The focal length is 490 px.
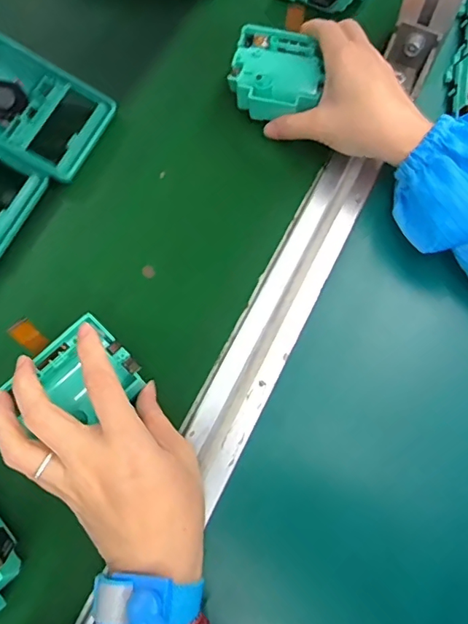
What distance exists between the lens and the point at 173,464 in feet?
0.859

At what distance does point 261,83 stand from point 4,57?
0.204m

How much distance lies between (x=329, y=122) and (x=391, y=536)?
39.9 centimetres

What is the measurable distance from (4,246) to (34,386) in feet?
0.484

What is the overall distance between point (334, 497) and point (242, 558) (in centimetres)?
11.4

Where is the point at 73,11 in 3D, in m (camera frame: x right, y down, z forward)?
(-0.183, -0.344, 0.564)

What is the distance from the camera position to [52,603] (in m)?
0.293

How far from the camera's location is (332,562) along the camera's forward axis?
0.488m

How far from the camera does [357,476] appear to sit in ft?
1.722

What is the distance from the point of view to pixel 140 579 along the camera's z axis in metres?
0.243

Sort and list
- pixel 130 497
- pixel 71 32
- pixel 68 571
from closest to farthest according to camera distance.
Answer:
pixel 130 497, pixel 68 571, pixel 71 32

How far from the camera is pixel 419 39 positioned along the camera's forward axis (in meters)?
0.376

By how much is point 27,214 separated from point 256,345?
199 millimetres

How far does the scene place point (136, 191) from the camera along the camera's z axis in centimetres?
38.3

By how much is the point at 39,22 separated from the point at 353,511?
2.076 feet

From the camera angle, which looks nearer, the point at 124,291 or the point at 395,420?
the point at 124,291

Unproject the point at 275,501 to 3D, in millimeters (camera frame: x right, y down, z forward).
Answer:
(43, 198, 517)

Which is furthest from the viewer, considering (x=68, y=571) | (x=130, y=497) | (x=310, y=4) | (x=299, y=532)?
(x=299, y=532)

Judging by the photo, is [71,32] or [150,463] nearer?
[150,463]

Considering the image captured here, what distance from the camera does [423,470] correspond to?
0.510 metres

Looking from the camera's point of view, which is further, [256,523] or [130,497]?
[256,523]

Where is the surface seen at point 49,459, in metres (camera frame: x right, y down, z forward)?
(-0.095, 0.076, 0.253)

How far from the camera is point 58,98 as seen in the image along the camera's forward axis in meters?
0.390
